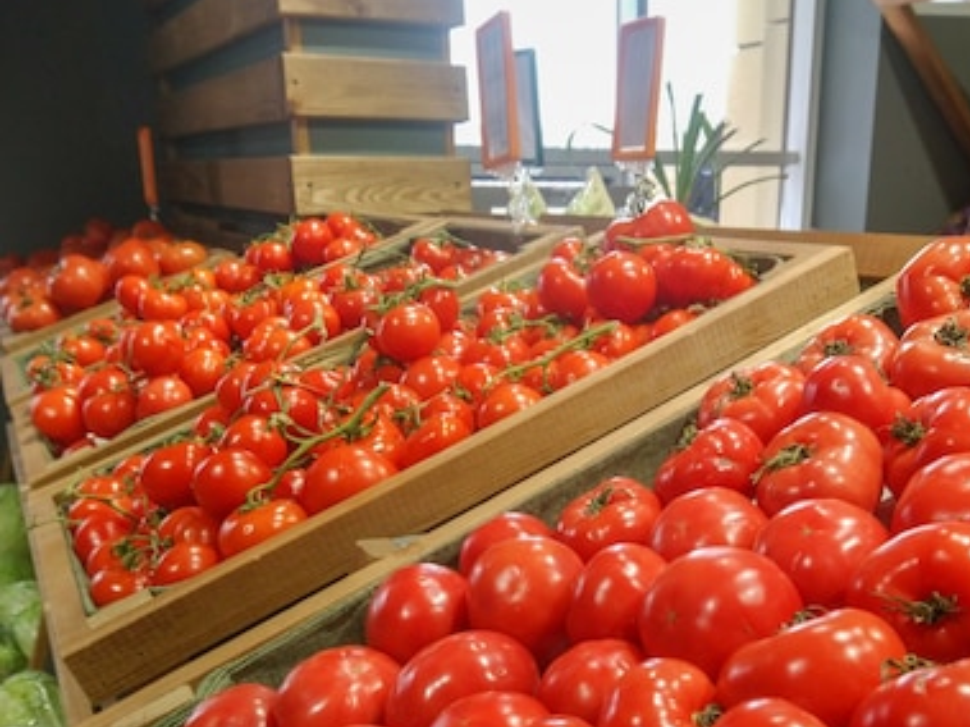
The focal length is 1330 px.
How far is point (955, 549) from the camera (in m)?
0.539
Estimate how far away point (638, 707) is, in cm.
54.3
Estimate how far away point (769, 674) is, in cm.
52.9
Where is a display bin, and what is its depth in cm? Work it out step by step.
Position in the image: (413, 492)
Endpoints: (60, 654), (850, 277)
Size in the image = sqrt((850 - 60)**2 + (654 - 277)**2) = 875 px
Real size ~ 51.9 cm
Depth = focal length * real size / size in the image = 1330 * 51.9 / 875 = 78.9 cm
